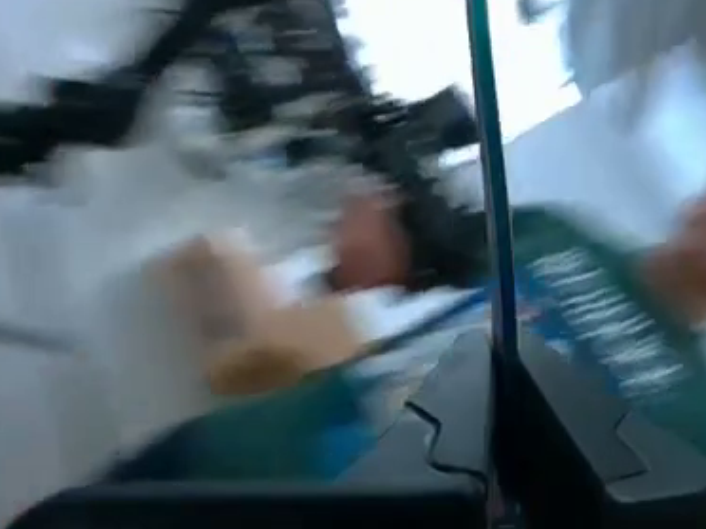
How far away does pixel (655, 148) sit from the point where this was shot, in m? Reply in plain English.
Its depth is about 3.11 m.
What's the distance to pixel (663, 160) from the camera position, in m? Reply in plain English.
Looks like 3.08 m.
How far are pixel (105, 95) and pixel (621, 410) from each other, in m? Reply in plain English.
0.73 m or so.
Is it pixel (105, 95) or pixel (621, 410) that's farther from the camera? Reply in plain English.
That's pixel (105, 95).
